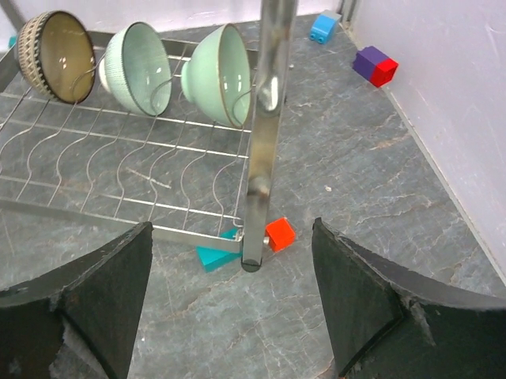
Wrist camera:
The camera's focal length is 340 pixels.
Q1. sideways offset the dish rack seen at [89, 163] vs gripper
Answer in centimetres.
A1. The lateral shift required before the jaws line up with the dish rack seen at [89, 163] is 19.4 centimetres left.

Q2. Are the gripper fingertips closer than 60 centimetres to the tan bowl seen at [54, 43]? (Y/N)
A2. Y

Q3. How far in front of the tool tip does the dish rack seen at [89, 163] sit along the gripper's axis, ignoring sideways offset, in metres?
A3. The dish rack seen at [89, 163] lies ahead of the gripper tips, along the gripper axis, by 0.234 metres.

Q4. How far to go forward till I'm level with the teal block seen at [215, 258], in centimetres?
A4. The approach-axis offset between the TCP and the teal block seen at [215, 258] is 9.0 centimetres.

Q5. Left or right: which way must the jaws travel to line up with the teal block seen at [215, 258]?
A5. The lateral correction needed for the teal block seen at [215, 258] is to the left.

